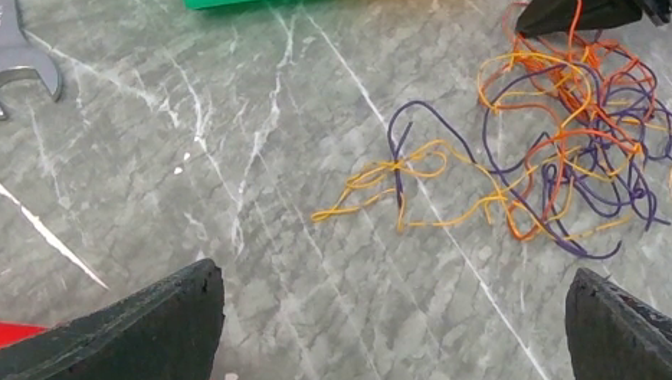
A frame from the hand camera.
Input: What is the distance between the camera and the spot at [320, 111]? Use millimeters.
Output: 390
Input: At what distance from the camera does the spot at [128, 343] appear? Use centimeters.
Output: 10.5
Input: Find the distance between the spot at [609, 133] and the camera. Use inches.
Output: 16.2
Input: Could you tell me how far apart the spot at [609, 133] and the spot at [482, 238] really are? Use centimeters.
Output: 13.8
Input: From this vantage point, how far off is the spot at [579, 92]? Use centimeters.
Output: 42.9
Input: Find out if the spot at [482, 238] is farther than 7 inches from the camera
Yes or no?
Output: Yes.
